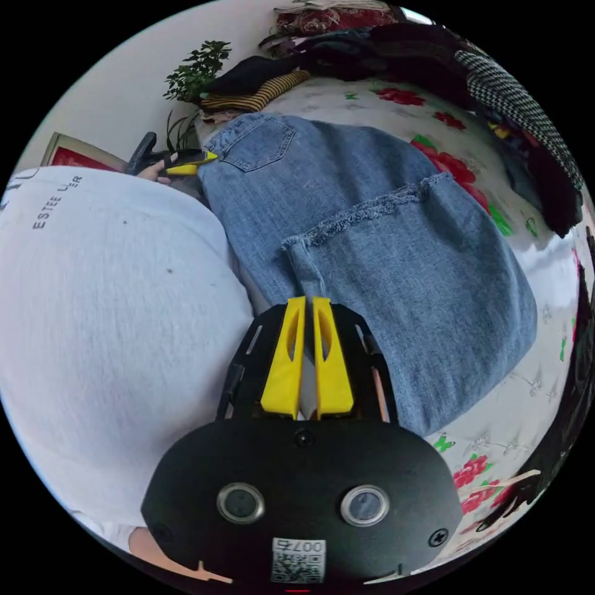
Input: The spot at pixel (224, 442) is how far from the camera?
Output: 4.1 centimetres
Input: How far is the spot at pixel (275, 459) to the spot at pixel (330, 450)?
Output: 1.6 centimetres
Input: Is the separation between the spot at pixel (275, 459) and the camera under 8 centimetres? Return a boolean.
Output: True
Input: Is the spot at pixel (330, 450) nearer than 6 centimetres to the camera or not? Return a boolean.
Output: True
